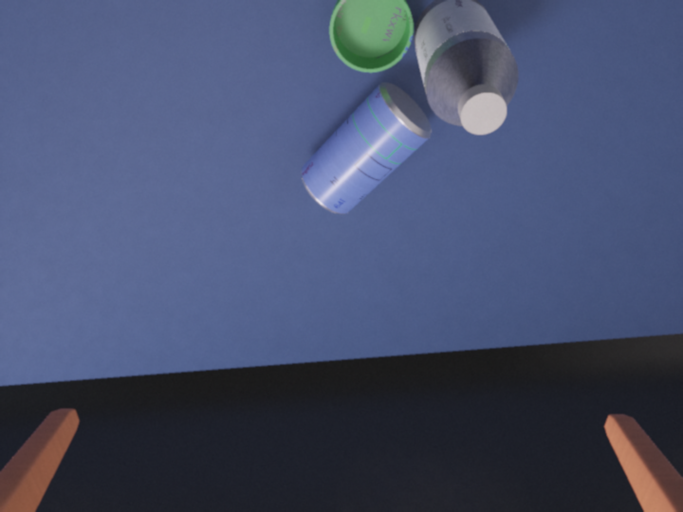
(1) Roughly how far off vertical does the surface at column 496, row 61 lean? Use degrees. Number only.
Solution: 33
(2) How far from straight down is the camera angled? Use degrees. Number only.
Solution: 41
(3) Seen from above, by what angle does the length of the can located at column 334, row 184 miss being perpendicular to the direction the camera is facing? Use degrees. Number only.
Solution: 49
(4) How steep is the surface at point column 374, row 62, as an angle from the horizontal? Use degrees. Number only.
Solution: 87
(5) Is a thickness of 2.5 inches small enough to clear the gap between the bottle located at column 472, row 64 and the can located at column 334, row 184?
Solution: No
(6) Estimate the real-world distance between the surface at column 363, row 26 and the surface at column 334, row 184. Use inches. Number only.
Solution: 5.6
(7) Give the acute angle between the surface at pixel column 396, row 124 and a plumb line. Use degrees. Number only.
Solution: 74
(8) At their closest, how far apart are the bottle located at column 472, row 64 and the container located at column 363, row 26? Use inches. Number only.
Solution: 0.2
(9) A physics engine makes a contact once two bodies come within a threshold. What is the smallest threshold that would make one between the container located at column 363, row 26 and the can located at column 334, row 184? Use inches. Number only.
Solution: 0.6
